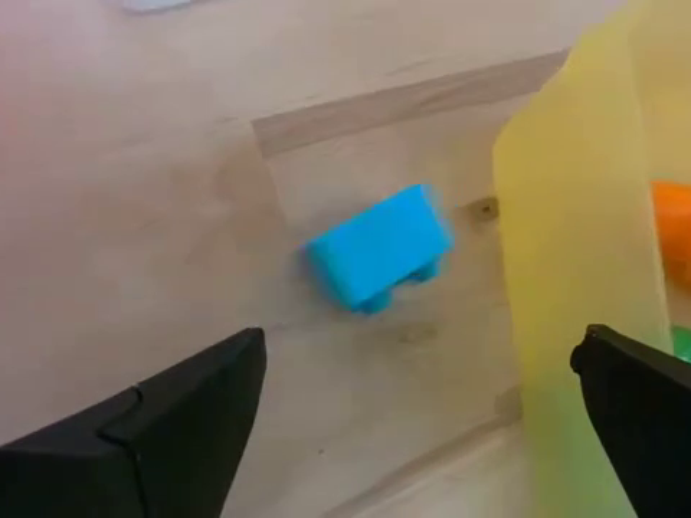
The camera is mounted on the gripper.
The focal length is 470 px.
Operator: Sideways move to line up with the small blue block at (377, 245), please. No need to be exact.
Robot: Should be 1 centimetre to the left.
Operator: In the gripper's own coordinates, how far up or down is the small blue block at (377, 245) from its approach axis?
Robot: You'd move 0.8 inches up.
